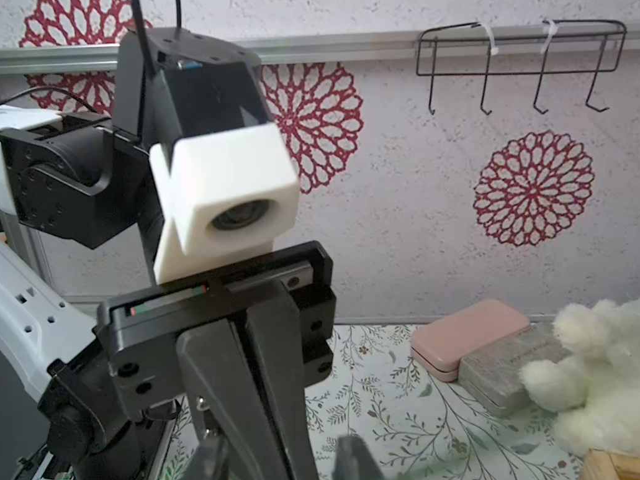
the point at x=452, y=17 range from camera = 21.4 in
depth order the point at x=589, y=449 vs the point at x=325, y=17 - farther = the point at x=325, y=17
spatial distance the point at x=452, y=17 to the point at x=300, y=394 = 21.2 in
